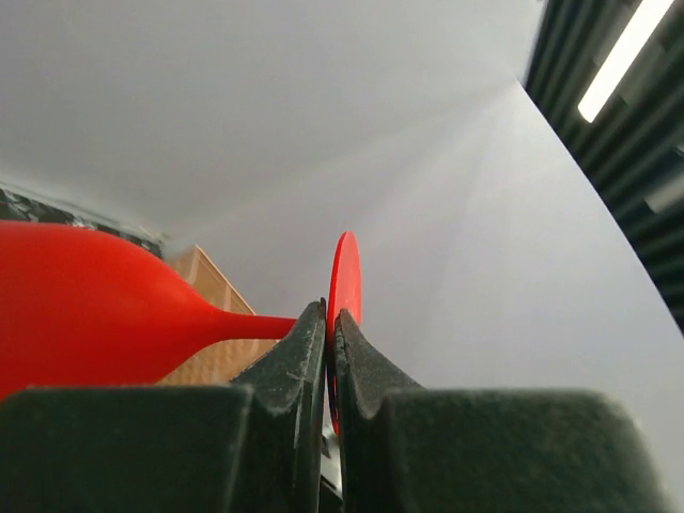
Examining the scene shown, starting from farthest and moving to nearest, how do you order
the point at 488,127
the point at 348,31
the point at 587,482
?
1. the point at 488,127
2. the point at 348,31
3. the point at 587,482

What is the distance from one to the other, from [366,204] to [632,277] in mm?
558

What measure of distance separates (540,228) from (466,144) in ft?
0.81

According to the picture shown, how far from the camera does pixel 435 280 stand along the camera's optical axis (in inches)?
35.11

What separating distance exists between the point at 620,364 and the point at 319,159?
30.38 inches

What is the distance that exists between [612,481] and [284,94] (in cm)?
84.5

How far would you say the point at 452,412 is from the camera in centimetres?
3.2

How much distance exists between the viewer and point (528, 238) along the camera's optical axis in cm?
85.3

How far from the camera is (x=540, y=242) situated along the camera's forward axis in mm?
846

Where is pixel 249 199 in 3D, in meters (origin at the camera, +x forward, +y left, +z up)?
(1.082, 0.219, 0.155)

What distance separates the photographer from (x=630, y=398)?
75.2cm

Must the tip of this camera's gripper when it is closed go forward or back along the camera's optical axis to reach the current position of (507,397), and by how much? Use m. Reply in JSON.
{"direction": "back", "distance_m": 0.116}

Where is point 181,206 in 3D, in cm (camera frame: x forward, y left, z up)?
(101.5, 37.2, 12.8)

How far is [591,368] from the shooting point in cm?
77.6

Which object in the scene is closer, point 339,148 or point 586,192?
point 586,192

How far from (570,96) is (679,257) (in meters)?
1.29

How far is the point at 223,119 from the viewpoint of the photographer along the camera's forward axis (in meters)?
0.80

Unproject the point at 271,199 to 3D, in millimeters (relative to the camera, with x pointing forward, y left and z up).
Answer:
(1070, 159, 153)

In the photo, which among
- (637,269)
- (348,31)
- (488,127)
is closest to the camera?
(348,31)

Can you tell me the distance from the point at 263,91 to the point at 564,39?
111.73 inches

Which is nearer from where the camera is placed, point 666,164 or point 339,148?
point 339,148

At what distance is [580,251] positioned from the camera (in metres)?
0.82

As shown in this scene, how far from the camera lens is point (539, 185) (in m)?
0.87

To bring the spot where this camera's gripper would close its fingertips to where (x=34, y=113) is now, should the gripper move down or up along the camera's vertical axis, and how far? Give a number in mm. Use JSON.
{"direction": "up", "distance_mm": 236}

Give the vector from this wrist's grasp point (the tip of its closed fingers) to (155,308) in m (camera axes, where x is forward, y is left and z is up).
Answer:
(0.006, 0.065, 0.001)

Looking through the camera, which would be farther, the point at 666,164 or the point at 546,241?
the point at 666,164

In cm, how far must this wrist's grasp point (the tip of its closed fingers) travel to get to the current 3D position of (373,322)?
77.9
